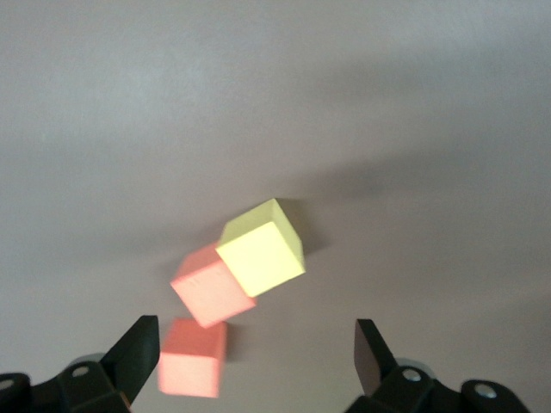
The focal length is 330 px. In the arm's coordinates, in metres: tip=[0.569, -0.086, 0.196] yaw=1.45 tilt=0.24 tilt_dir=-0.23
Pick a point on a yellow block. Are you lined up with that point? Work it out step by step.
Yellow block: at (260, 248)
Spot straight below the gripper: (270, 229)
Error right in the image ~ -0.009 m
Error up in the image ~ -0.018 m
Image right, in the arm's axes = (cos(yaw), sin(yaw)) = (cos(1.45), sin(1.45)) = (0.121, 0.993)
Image up, in the arm's axes = (-sin(yaw), cos(yaw)) = (-0.993, 0.121)
Move = error right * image right + error up * image up = -0.009 * (0.121, 0.993) + (-0.018) * (-0.993, 0.121) = (0.017, -0.011) m
Goal = tip + move = (0.569, -0.086) + (0.017, -0.011) = (0.586, -0.097) m
Distance to move = sqrt(0.017**2 + (-0.011)**2) = 0.02025 m
Lined up (within 0.02 m)? 0.02025 >= 0.02, so no
